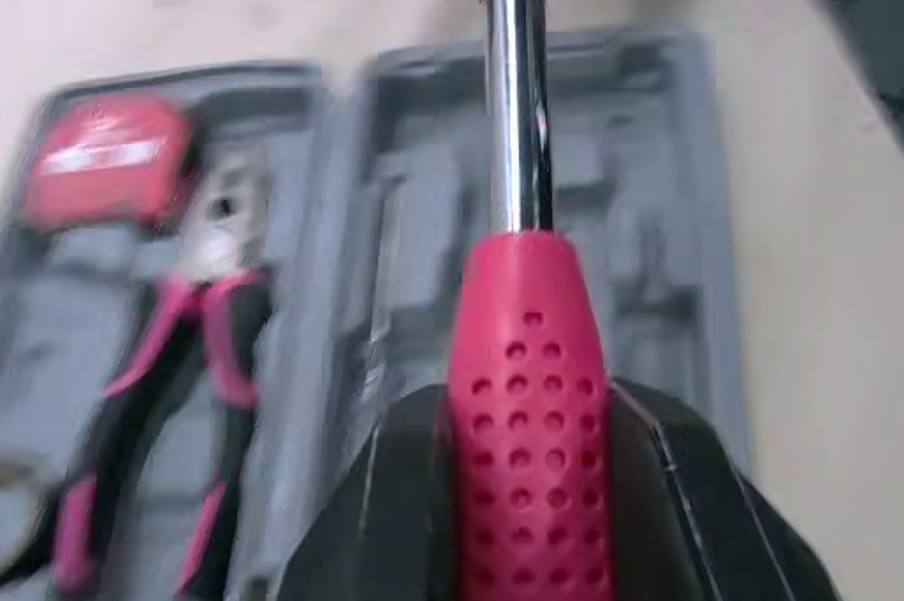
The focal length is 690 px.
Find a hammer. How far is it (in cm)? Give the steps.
Location: (526, 556)
Edges: (449, 400), (605, 395)
Size in pixels = sqrt((605 - 449)**2 + (400 - 395)**2) = 156 px
Physical size ~ 2.0 cm
Depth = focal length * physical size / size in pixels = 690 * 2.0 / 156 = 8.8 cm
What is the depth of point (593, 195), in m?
0.21
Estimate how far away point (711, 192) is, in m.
0.20
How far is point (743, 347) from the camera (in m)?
0.20
